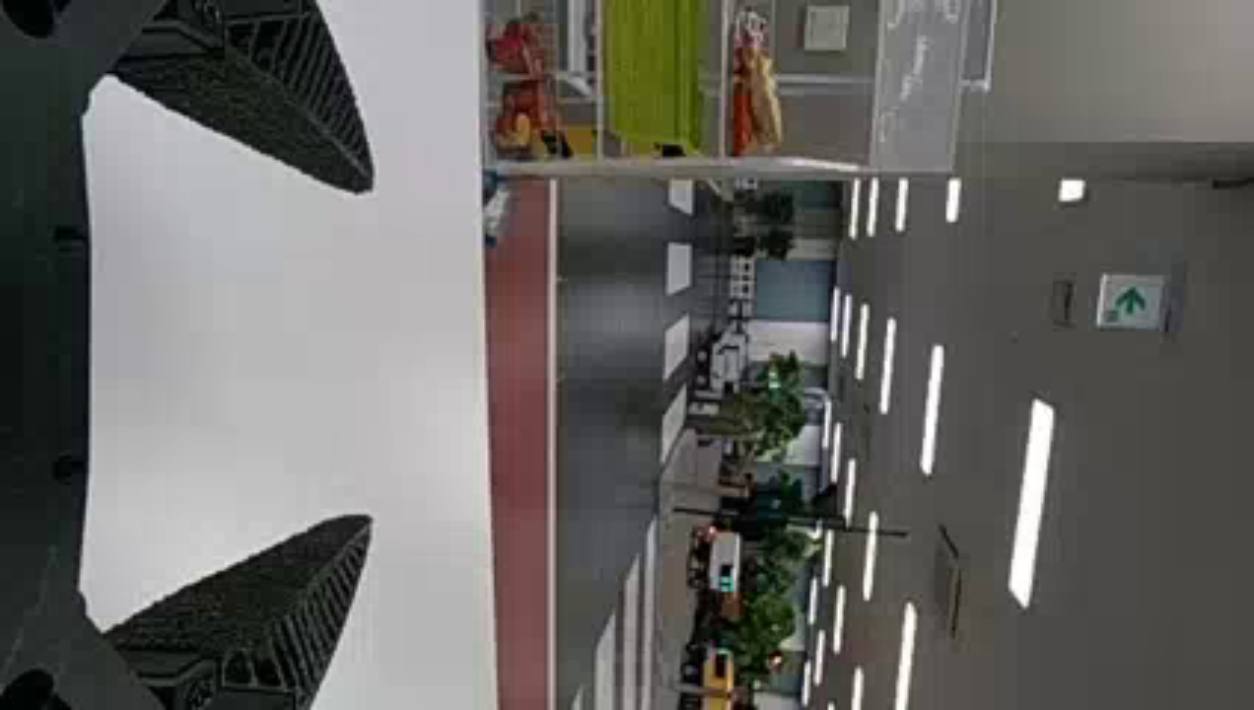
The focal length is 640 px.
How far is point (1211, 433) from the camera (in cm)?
242.6
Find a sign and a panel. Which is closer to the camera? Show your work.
Sign: at (1131, 303), depth ≈ 264.4 cm
Panel: at (918, 90), depth ≈ 150.4 cm
Comparison: 150.4 < 264.4
Closer to the camera: panel
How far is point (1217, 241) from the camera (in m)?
2.414
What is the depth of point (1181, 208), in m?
2.623
